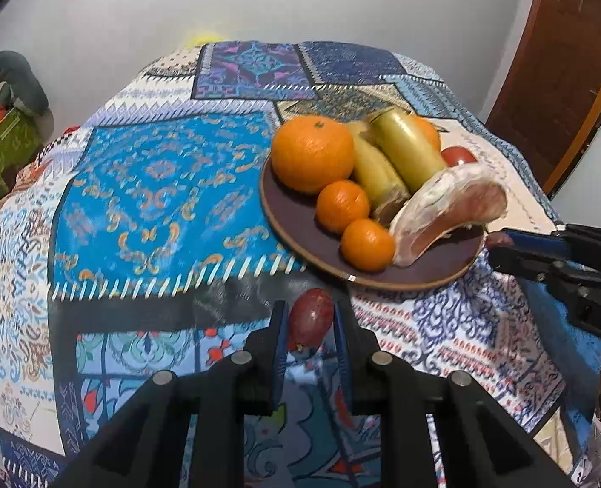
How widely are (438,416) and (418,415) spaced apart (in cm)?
1.9

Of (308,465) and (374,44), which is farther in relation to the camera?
(374,44)

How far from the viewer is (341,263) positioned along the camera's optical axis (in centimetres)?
16.3

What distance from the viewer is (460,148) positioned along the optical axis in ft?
0.632

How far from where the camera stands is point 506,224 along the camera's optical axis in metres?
0.224

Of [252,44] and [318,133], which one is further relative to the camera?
[252,44]

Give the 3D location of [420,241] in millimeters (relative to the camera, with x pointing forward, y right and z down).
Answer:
(162, 80, -2)

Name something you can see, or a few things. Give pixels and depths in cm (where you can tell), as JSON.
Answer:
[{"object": "dark red grape", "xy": [311, 318], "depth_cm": 11.2}, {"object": "brown plate", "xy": [296, 240], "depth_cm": 16.8}, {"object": "pomelo wedge", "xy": [449, 210], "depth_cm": 14.9}, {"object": "brown wooden door", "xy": [564, 74]}]

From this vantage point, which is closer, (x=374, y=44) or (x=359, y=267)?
(x=359, y=267)

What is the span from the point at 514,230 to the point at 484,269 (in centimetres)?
5.5

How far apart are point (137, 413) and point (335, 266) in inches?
5.08

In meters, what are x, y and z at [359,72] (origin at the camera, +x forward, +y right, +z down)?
(0.428, 0.112, -0.338)

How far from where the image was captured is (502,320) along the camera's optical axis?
15.3 cm

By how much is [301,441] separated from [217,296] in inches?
3.96

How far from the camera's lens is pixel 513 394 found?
0.115 meters

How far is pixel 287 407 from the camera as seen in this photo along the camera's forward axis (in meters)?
0.123

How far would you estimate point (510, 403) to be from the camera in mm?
111

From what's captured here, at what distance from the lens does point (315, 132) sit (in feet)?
0.581
